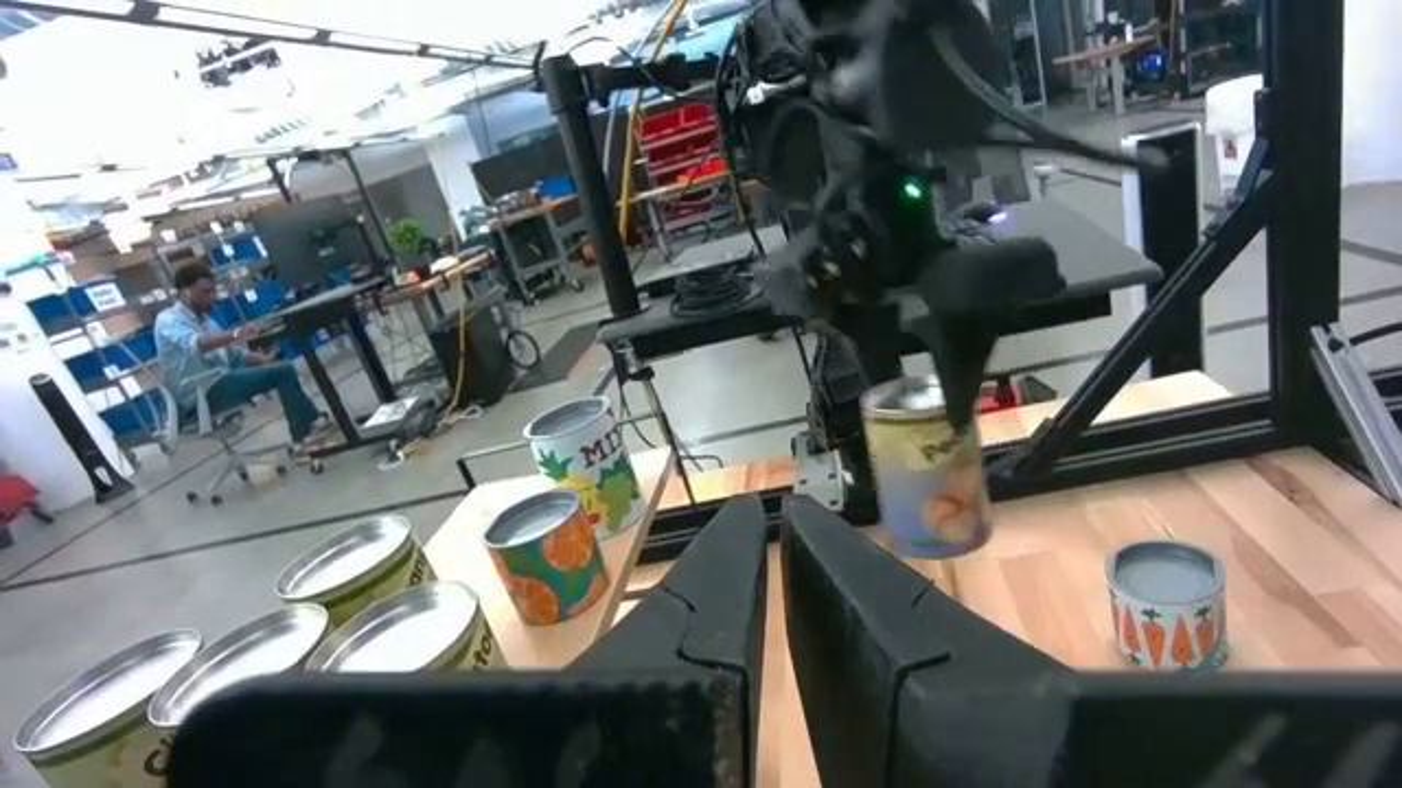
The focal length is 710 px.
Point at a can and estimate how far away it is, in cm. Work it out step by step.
Position in the image: (932, 465)
Edges: (913, 378), (940, 559)
Size in the image = √((940 - 913)² + (559 - 378)²) = 183 px
True size ≈ 11.5 cm
Depth = focal length × true size / size in the image = 710 × 11.5 / 183 = 44.6 cm
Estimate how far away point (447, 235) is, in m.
5.019
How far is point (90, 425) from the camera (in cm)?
461.2
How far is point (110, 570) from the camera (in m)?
3.526
